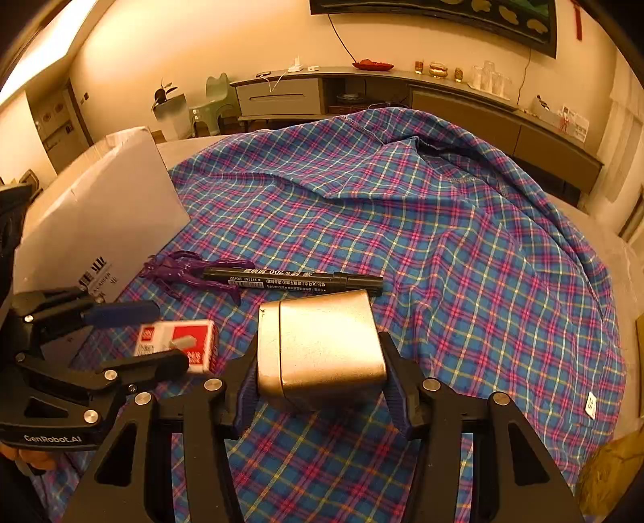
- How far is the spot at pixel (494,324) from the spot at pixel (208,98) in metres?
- ~2.301 meters
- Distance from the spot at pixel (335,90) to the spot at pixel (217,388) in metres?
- ~1.612 meters
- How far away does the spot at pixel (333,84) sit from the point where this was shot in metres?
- ~1.159 meters
